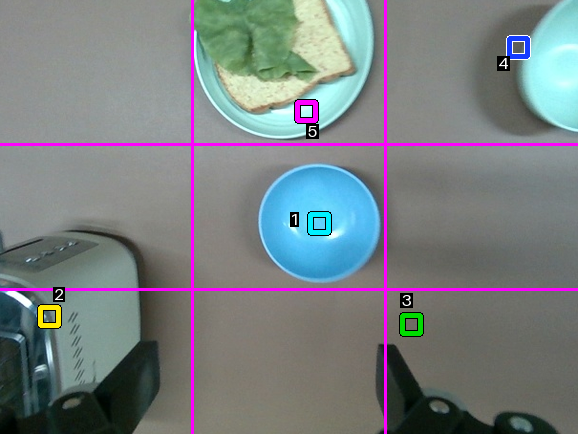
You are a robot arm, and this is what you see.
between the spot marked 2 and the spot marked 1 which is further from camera spot marked 1
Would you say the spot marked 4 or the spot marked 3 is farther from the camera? spot marked 3
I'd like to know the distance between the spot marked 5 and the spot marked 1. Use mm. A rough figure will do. 135
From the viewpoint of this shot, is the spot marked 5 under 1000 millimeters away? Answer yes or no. yes
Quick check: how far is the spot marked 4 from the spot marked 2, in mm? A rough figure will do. 554
